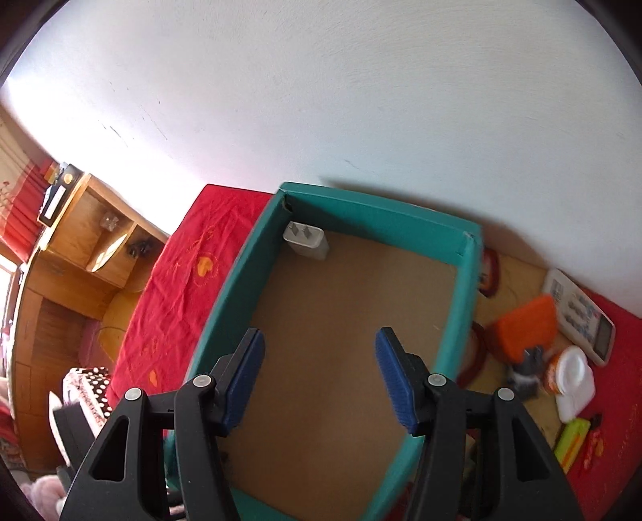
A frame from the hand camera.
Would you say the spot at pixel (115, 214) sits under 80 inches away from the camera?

Yes

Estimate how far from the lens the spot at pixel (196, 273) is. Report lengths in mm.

The spot at pixel (196, 273) sits about 271 millimeters away.

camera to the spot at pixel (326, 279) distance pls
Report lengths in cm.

The camera is 22.8 centimeters from the spot at pixel (326, 279).

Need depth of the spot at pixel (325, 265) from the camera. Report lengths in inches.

I'd say 9.2 inches.

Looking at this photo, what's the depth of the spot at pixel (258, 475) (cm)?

Roughly 16.6 centimeters from the viewpoint.

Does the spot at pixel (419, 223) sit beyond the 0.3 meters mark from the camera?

No

